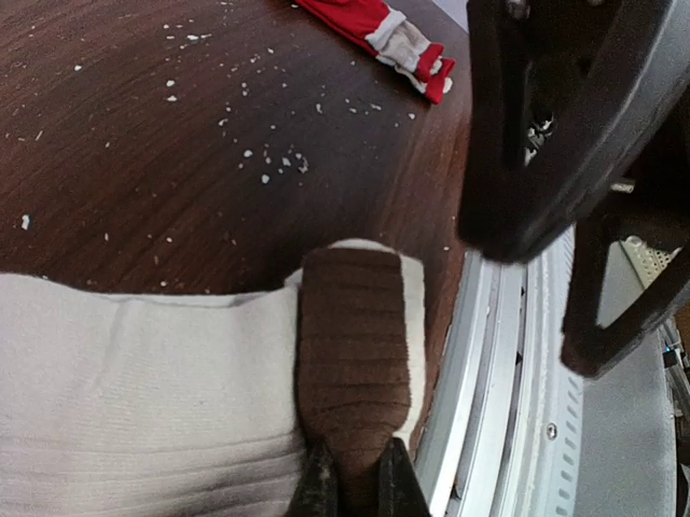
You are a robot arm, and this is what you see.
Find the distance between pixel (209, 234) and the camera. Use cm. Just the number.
11.3
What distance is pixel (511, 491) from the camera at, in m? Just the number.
0.141
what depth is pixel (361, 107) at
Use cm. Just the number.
19.4
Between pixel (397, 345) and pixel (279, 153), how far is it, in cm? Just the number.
9.5
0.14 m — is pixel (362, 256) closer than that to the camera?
yes
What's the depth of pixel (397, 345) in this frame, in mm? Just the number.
95
